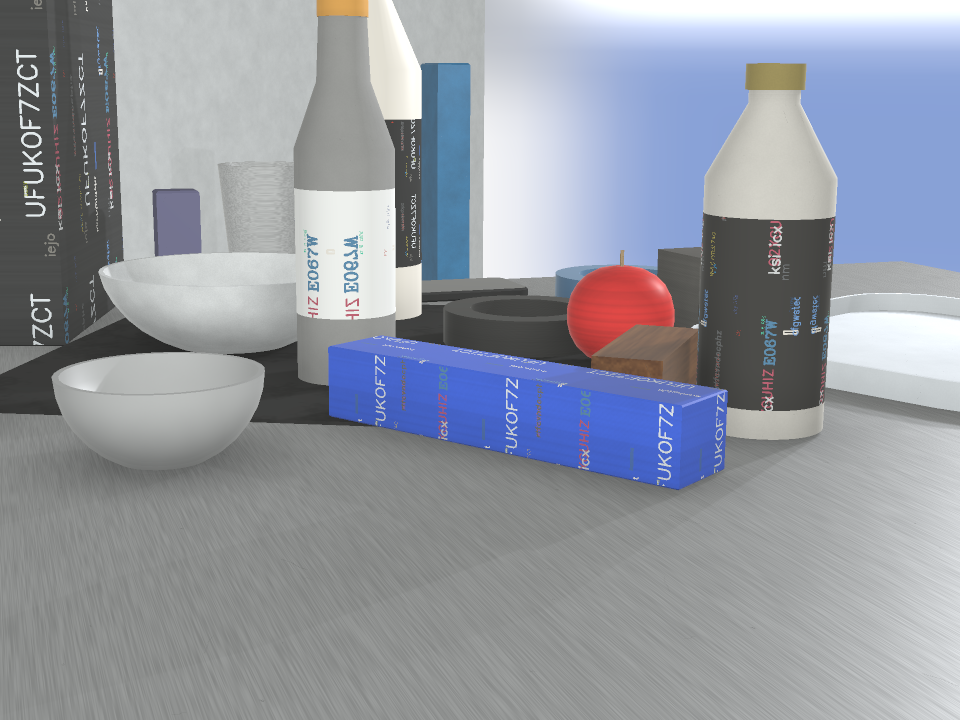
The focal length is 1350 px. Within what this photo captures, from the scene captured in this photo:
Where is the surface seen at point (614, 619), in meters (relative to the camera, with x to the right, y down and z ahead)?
(0.046, 0.088, 0.461)

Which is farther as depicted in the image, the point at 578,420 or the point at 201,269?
the point at 201,269

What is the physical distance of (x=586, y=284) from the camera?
850 millimetres

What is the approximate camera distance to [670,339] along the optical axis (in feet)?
2.352

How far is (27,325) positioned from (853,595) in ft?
2.075

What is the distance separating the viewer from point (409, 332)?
97.7 cm

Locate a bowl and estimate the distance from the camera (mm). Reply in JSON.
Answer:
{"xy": [209, 307], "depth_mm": 844}

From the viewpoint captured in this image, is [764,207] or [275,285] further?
[275,285]

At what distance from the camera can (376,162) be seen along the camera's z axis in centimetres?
78.5

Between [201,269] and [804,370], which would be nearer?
[804,370]

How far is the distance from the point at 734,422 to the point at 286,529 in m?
0.255

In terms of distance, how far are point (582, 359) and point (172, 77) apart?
3572 mm

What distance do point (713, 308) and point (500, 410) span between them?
0.126 meters

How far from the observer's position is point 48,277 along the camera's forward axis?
917mm

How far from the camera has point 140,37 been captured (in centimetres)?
405.4

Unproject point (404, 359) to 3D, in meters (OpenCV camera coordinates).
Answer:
(-0.038, 0.000, 0.690)

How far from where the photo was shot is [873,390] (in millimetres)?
786

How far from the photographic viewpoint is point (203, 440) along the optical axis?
61.9 cm
